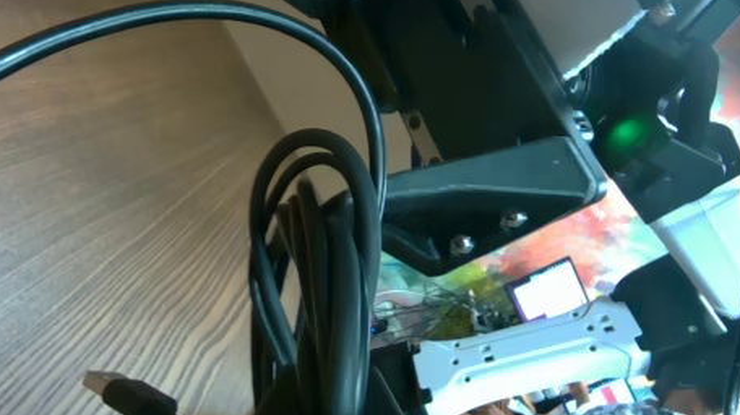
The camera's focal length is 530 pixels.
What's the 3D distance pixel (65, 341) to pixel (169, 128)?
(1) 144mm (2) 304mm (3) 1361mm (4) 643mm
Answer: 2
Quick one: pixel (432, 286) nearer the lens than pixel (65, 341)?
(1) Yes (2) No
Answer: 2
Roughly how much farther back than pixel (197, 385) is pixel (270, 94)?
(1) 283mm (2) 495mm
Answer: 2
